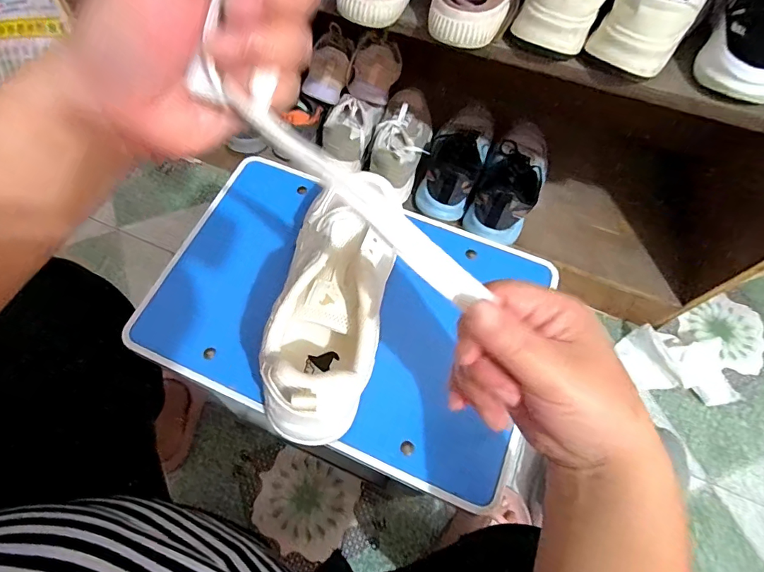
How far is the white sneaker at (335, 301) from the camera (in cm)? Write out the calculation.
Edges: (362, 218), (288, 441)
True size across the view ~ 18.4 cm
Apparent size = sqrt((362 - 288)**2 + (441 - 218)**2) = 235 px
Focal length ~ 440 px
Depth = focal length * true size / apparent size = 440 * 18.4 / 235 = 34.5 cm
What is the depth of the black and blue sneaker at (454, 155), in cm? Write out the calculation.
Edges: (477, 102), (431, 218)
True size across the view ~ 23.6 cm
Apparent size = sqrt((477 - 431)**2 + (218 - 102)**2) = 125 px
Depth = focal length * true size / apparent size = 440 * 23.6 / 125 = 83.1 cm
